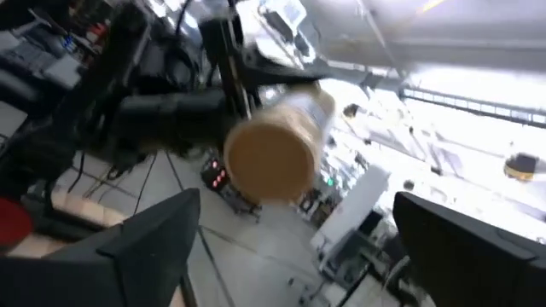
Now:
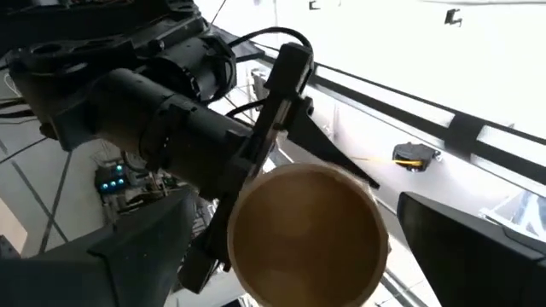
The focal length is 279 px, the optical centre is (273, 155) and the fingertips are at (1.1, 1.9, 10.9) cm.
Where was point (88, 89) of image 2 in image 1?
[113, 130]
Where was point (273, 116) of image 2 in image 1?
[231, 75]
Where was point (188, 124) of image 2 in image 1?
[181, 114]
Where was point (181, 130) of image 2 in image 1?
[181, 121]
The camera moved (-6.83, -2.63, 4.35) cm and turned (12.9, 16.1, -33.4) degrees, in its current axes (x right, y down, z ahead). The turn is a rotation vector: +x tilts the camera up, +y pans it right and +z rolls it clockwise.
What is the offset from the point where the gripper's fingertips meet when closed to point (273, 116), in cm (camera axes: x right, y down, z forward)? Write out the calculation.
Match in image 1: (231, 75)
Lens distortion: small
Corrected for the turn = (231, 75) rotated by (-12.9, -16.1, 33.4) degrees = (189, 102)
Disparity in x = 189 - 273 = -84 px
Pixels from centre = 189 - 273 = -84 px
Depth = (focal length * move right - pixels from centre * move ahead) / disparity = (279 * (-6.83) - (-84) * 4.35) / (-84) = (-1905.57 - (-365.4)) / (-84) = -1540.17 / (-84) = 18.3 cm
Right of the camera = (x - centre x) * depth / focal length = (273 - 273) * 18.3 / 279 = 0.0 cm
Down from the camera = (y - centre y) * depth / focal length = (116 - 155) * 18.3 / 279 = -2.6 cm
From the fingertips = (right, down, depth) - fingertips = (0.0, -2.6, 18.3) - (1.1, 1.9, 10.9) = (-1.1, -4.5, 7.4) cm
Between the fingers? no
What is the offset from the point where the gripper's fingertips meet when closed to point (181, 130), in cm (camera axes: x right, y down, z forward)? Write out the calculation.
Match in image 1: (181, 121)
Lens distortion: small
Corrected for the turn = (181, 121) rotated by (-12.9, -16.1, 33.4) degrees = (112, 107)
Disparity in x = 112 - 181 = -69 px
Pixels from centre = 112 - 273 = -161 px
Depth = (focal length * move right - pixels from centre * move ahead) / disparity = (279 * (-6.83) - (-161) * 4.35) / (-69) = (-1905.57 - (-700.35)) / (-69) = -1205.22 / (-69) = 17.5 cm
Right of the camera = (x - centre x) * depth / focal length = (181 - 273) * 17.5 / 279 = -5.8 cm
Down from the camera = (y - centre y) * depth / focal length = (130 - 155) * 17.5 / 279 = -1.6 cm
From the fingertips = (right, down, depth) - fingertips = (-5.8, -1.6, 17.5) - (1.1, 1.9, 10.9) = (-6.9, -3.5, 6.6) cm
Between the fingers? no
